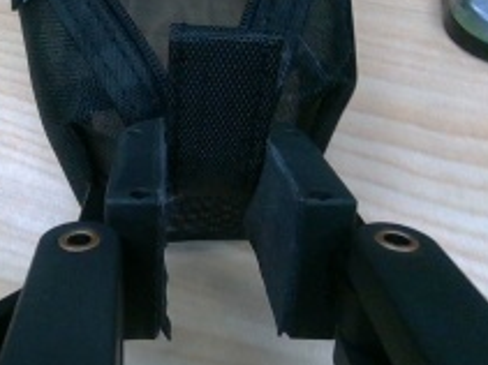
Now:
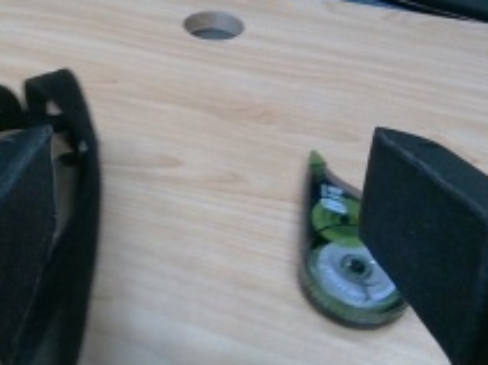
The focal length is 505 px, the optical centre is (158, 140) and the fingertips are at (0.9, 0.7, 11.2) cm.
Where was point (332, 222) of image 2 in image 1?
out of view
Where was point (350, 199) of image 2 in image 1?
out of view
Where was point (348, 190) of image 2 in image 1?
out of view
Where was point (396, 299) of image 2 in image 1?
out of view
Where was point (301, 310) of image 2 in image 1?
[453, 54]
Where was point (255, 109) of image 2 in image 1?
out of view
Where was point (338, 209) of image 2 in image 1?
out of view
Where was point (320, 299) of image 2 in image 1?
[483, 35]
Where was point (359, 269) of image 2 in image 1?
out of view
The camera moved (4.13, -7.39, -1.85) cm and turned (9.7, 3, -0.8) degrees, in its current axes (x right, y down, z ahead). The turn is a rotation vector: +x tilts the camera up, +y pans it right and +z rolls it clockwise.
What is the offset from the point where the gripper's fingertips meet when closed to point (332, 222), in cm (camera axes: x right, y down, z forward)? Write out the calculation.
Same point in image 1: out of view, so can't triangulate
Depth ≈ 24.1 cm
Right of the camera = (x − centre x) × depth / focal length = (332 − 158) × 24.1 / 505 = 8.3 cm
Down from the camera = (y − centre y) × depth / focal length = (222 − 140) × 24.1 / 505 = 3.9 cm
Offset = (right, down, depth) − fingertips = (8.3, 3.9, 24.1) − (0.9, 0.7, 11.2) = (7.4, 3.2, 12.9) cm
Would the fingertips close on that exact spot? no
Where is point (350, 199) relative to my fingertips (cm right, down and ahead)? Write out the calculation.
Same point in image 1: out of view, so can't triangulate
Depth ≈ 25.3 cm
Right of the camera = (x − centre x) × depth / focal length = (350 − 158) × 25.3 / 505 = 9.6 cm
Down from the camera = (y − centre y) × depth / focal length = (199 − 140) × 25.3 / 505 = 3.0 cm
Offset = (right, down, depth) − fingertips = (9.6, 3.0, 25.3) − (0.9, 0.7, 11.2) = (8.7, 2.3, 14.1) cm
Would the fingertips close on that exact spot? no
